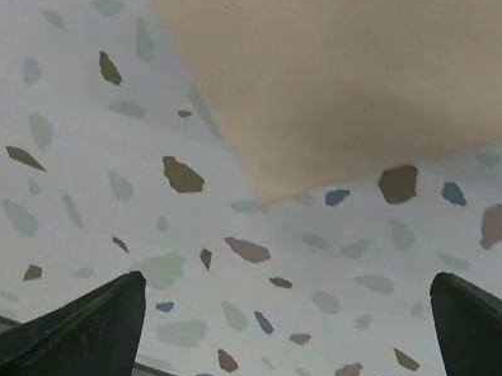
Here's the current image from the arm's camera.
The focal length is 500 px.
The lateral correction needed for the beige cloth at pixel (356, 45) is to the right.
